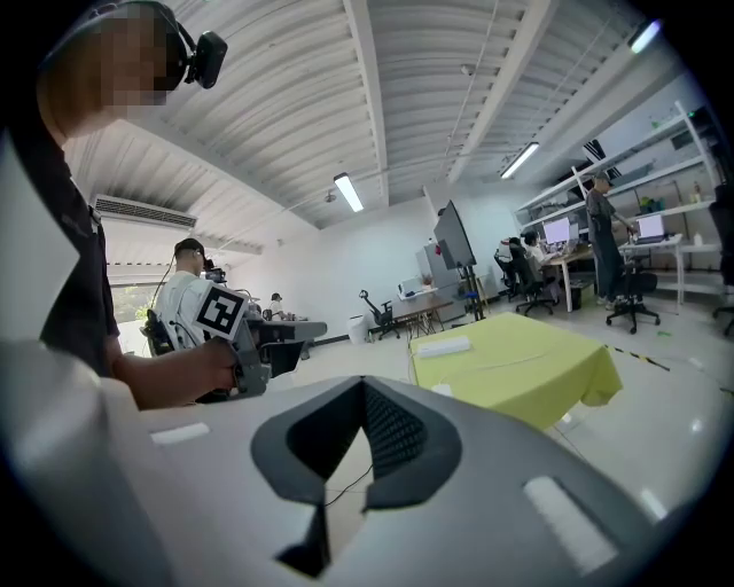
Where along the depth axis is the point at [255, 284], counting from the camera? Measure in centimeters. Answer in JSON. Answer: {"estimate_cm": 423}
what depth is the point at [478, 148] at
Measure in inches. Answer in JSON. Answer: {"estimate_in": 86}
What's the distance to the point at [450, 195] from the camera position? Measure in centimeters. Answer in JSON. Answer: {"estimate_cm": 322}
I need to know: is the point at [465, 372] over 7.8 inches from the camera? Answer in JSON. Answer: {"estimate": true}
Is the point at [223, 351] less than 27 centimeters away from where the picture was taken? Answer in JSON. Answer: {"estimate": true}
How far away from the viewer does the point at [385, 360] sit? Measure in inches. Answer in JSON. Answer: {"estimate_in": 93}
